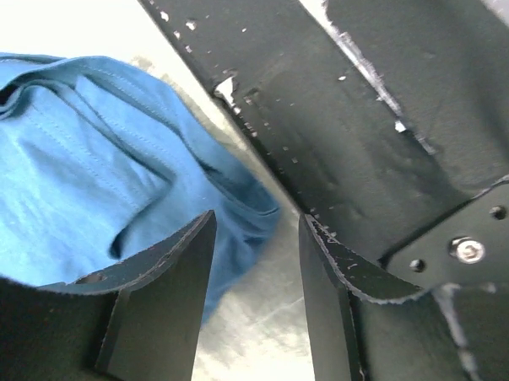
<question>Left or right of the gripper: the cloth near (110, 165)?</question>
<answer>left</answer>
<question>How far is the cloth in front of your fingers, counting only the gripper's forward direction, in inches? Leave out the unit.</question>
<answer>1.3</answer>
